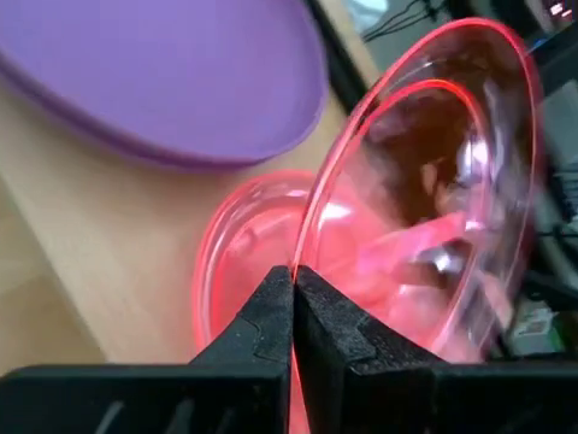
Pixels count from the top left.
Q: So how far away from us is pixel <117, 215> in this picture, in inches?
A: Its depth is about 6.2 inches.
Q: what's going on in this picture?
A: a dark gripper is at the rim of a tilted, see-through pink dish, with another pink dish and a purple plate on a light wooden-looking surface.
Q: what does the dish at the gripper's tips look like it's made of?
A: clear pink plastic, it seems
